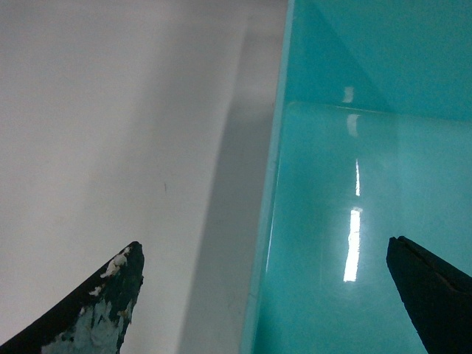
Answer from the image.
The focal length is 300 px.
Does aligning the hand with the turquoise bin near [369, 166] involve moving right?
yep
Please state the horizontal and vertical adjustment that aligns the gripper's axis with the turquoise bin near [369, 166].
right 0.09 m / down 0.04 m
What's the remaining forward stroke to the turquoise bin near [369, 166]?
0.13 m
